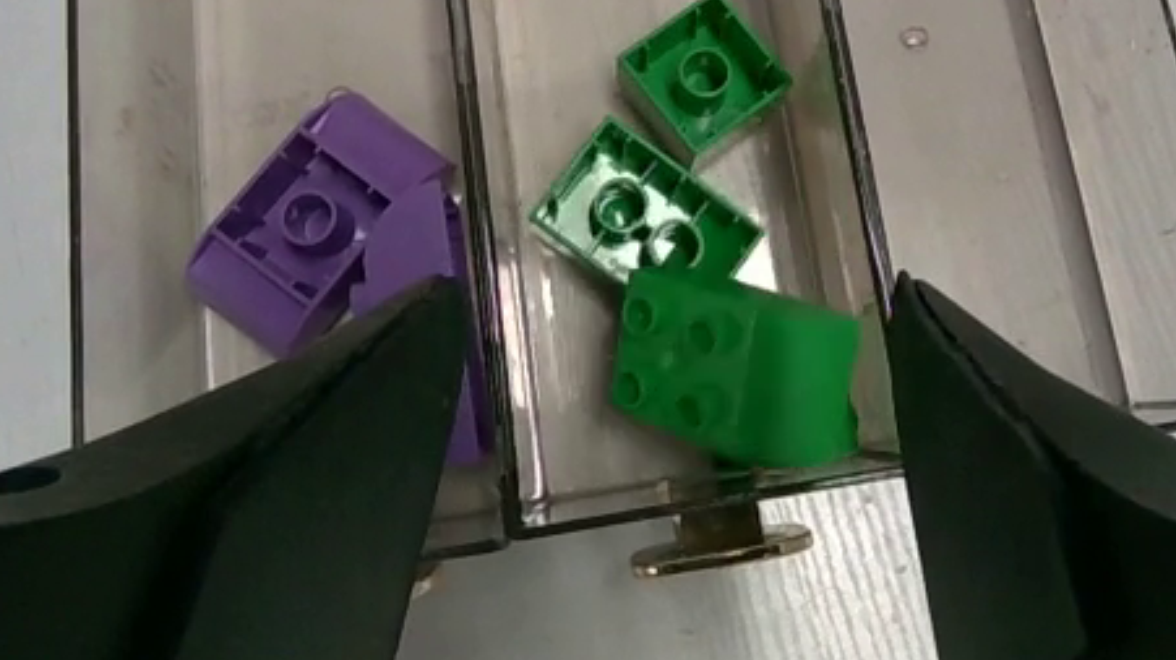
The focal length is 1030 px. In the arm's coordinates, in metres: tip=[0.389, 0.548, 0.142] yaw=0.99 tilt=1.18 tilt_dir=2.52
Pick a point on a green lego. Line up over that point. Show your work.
Green lego: at (736, 369)
Spot straight below the gripper: (648, 369)
Error right in the image ≈ 0.019 m
Error up in the image ≈ 0.000 m
Image right, in the arm's axes = (cos(yaw), sin(yaw)) = (cos(0.99), sin(0.99)) = (0.549, 0.836)
Image up, in the arm's axes = (-sin(yaw), cos(yaw)) = (-0.836, 0.549)
Move = error right × image right + error up × image up = 0.019 × (0.549, 0.836) + 0.000 × (-0.836, 0.549) = (0.010, 0.016) m
Target = tip + move = (0.389, 0.548) + (0.010, 0.016) = (0.399, 0.564) m
Length of the move = √(0.010² + 0.016²) = 0.019 m
Lined up before the move (within 0.02 m)? 0.019 < 0.02, so yes
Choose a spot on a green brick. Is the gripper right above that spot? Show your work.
Green brick: at (627, 212)
Spot straight below the gripper: (648, 369)
Error right in the image ≈ -0.006 m
Error up in the image ≈ 0.039 m
Image right, in the arm's axes = (cos(yaw), sin(yaw)) = (cos(0.99), sin(0.99)) = (0.549, 0.836)
Image up, in the arm's axes = (-sin(yaw), cos(yaw)) = (-0.836, 0.549)
Move = error right × image right + error up × image up = -0.006 × (0.549, 0.836) + 0.039 × (-0.836, 0.549) = (-0.036, 0.016) m
Target = tip + move = (0.389, 0.548) + (-0.036, 0.016) = (0.353, 0.564) m
Length of the move = √((-0.036)² + 0.016²) = 0.039 m
Lined up (within 0.02 m)? 0.039 ≥ 0.02, so no
